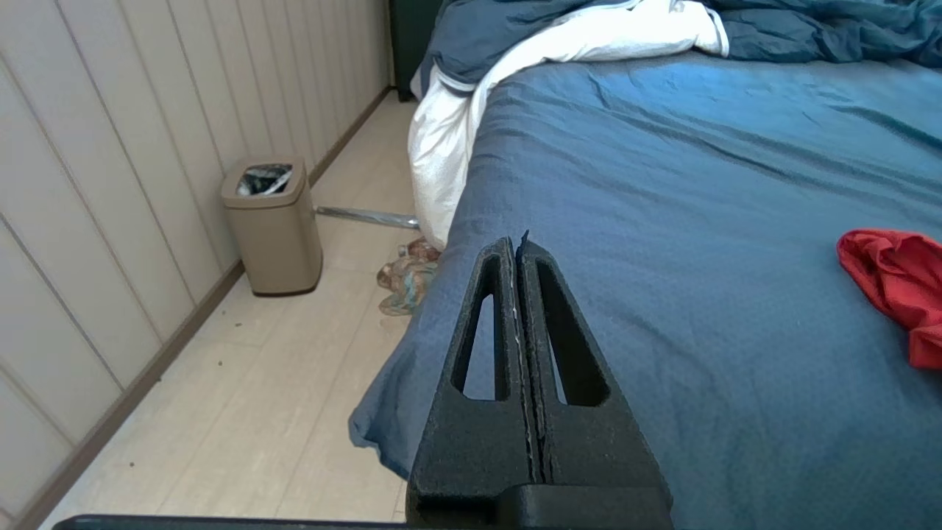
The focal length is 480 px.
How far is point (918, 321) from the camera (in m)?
0.369
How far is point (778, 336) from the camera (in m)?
0.380
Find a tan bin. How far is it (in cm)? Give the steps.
Position in the image: (274, 224)
Edge pixels: (259, 158), (285, 295)
Span in pixels = √((285 - 259)² + (295 - 158)²) = 139 px
Actual span ≈ 31.5 cm
Distance from the camera = focal length × actual span / span in pixels = 480 × 31.5 / 139 = 108.8 cm
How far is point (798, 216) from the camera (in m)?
0.497
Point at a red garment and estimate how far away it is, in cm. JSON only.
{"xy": [894, 283], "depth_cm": 38.8}
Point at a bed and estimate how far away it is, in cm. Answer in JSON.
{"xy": [662, 185], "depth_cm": 53.0}
